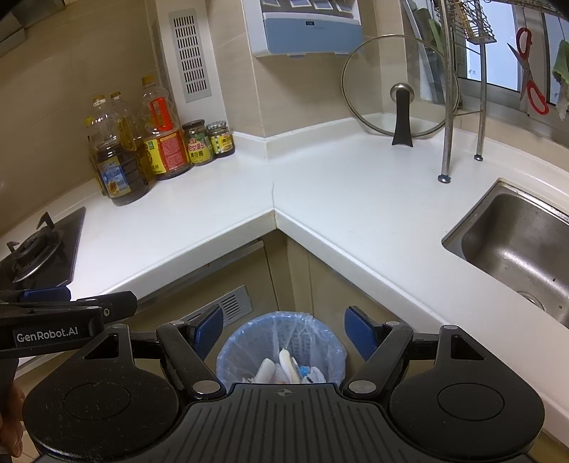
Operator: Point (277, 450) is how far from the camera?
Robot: 3.9 centimetres
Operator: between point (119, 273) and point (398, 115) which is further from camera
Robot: point (398, 115)
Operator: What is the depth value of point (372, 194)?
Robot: 43.4 centimetres
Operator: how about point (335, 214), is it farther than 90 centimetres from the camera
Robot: no
